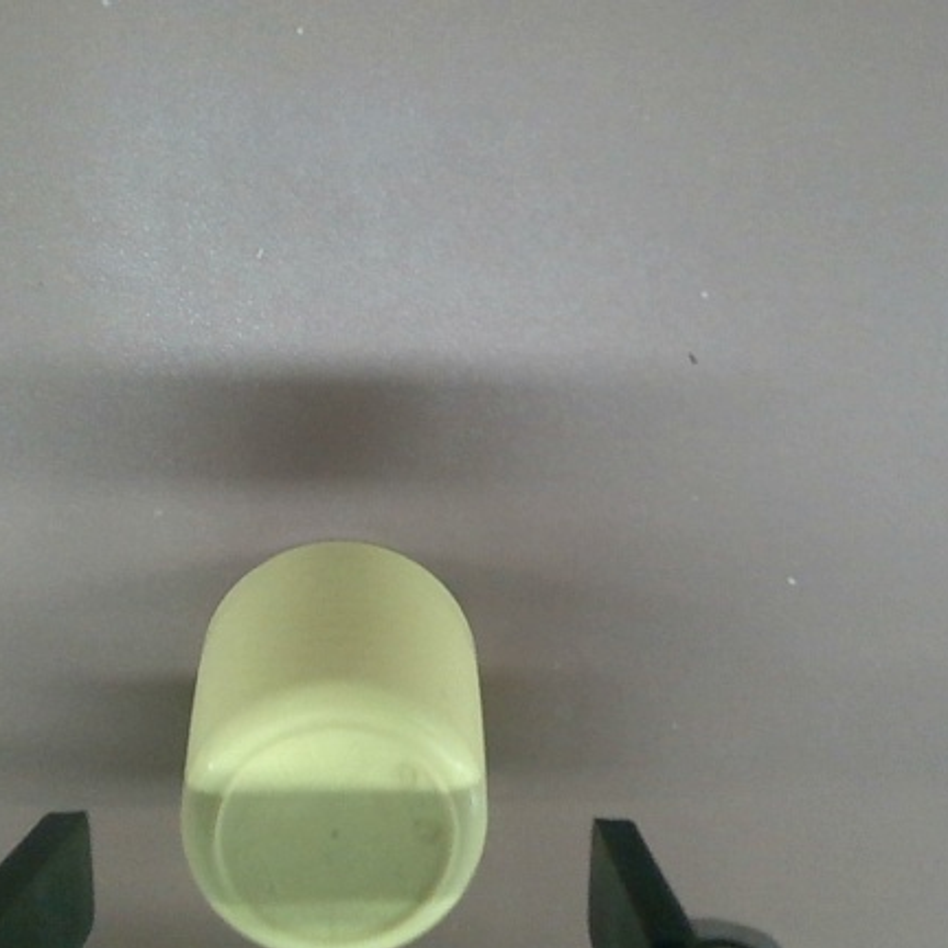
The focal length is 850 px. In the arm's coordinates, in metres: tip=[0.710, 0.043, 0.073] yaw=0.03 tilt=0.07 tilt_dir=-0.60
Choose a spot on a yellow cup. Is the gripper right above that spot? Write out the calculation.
Yellow cup: pixel (334, 821)
Going straight down, the gripper lands at: (348, 839)
Error right in the picture ~ -0.003 m
Error up in the picture ~ 0.009 m
Picture right, in the arm's axes = (cos(yaw), sin(yaw)) = (cos(0.03), sin(0.03)) = (1.000, 0.030)
Picture up, in the arm's axes = (-sin(yaw), cos(yaw)) = (-0.030, 1.000)
Move = error right * picture right + error up * picture up = -0.003 * (1.000, 0.030) + 0.009 * (-0.030, 1.000) = (-0.003, 0.009) m
Target = tip + move = (0.710, 0.043) + (-0.003, 0.009) = (0.707, 0.052) m
Distance to move = sqrt((-0.003)**2 + 0.009**2) = 0.009 m
Lined up (within 0.02 m)? 0.009 < 0.02, so yes
